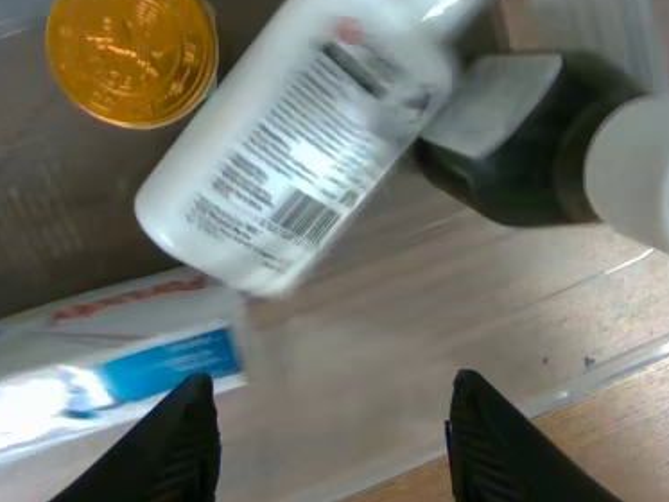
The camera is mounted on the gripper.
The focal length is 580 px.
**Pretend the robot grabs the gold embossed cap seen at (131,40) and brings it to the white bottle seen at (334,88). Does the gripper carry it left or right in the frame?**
Right.

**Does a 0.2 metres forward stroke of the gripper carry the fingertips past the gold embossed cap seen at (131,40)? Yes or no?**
Yes.

